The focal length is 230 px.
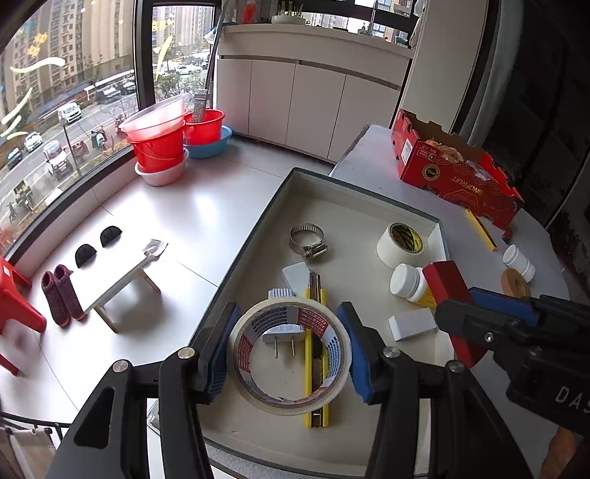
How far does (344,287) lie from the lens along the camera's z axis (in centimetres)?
20.9

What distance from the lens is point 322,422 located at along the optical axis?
124 millimetres

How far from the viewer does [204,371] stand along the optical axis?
0.214 ft

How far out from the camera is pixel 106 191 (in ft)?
3.166

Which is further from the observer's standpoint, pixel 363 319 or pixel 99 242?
pixel 99 242

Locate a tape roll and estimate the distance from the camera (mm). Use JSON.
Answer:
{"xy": [256, 392], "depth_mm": 74}

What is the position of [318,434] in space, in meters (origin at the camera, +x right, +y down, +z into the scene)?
(0.018, 0.138, 0.122)

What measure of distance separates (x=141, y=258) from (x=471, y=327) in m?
0.741

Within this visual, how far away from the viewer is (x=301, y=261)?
22.3 cm

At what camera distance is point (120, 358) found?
0.525m

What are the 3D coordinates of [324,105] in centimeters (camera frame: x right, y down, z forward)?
(16.1, -72.5, 110.4)

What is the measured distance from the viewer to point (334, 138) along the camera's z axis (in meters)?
1.222

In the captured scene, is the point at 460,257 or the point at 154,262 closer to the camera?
the point at 460,257

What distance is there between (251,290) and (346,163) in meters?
0.287

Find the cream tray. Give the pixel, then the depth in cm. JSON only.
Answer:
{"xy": [355, 203], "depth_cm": 28.4}

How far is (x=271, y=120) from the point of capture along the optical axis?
1.304 metres

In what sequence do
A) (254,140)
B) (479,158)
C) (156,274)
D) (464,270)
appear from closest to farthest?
1. (464,270)
2. (479,158)
3. (156,274)
4. (254,140)

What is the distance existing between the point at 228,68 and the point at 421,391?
1634mm

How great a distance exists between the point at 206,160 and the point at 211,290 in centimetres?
89.0
